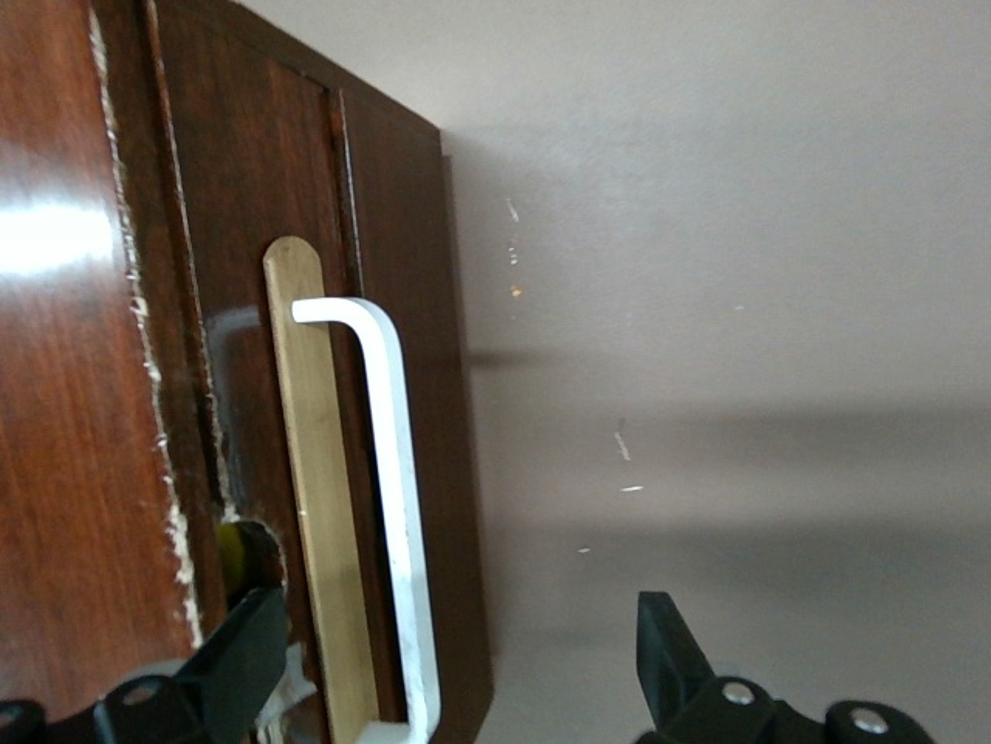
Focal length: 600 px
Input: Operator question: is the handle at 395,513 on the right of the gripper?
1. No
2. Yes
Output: 1
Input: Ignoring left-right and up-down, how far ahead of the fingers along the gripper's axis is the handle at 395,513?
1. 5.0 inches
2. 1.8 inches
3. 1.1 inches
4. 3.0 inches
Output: 3
